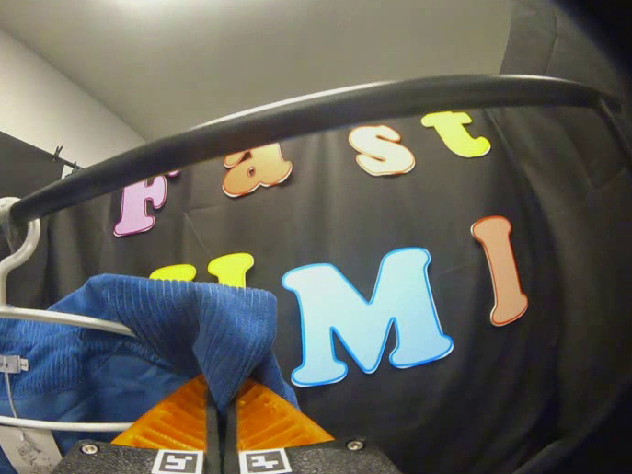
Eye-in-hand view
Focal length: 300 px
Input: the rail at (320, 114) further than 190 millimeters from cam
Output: No.
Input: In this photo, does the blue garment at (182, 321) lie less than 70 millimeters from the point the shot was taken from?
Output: No.
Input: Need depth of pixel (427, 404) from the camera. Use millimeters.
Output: 528
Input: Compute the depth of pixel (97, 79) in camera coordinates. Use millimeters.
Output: 1608
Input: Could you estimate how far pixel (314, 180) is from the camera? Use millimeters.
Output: 821
